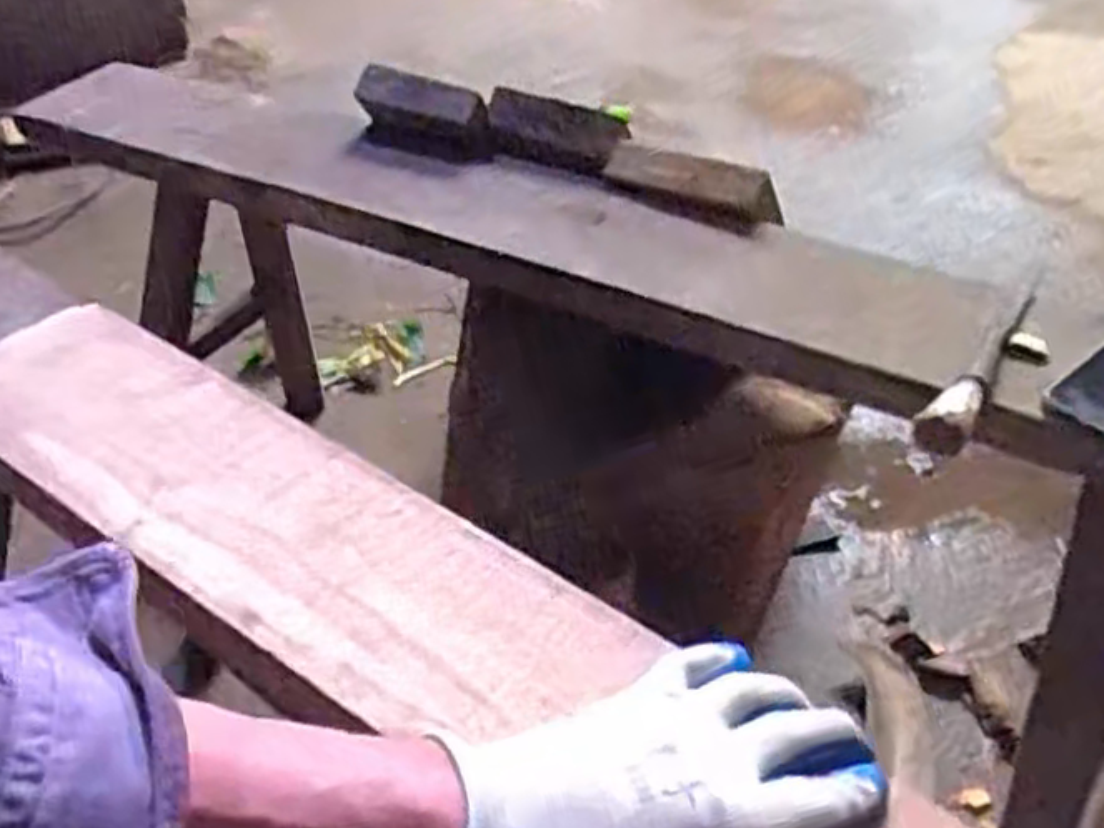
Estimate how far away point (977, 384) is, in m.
0.709
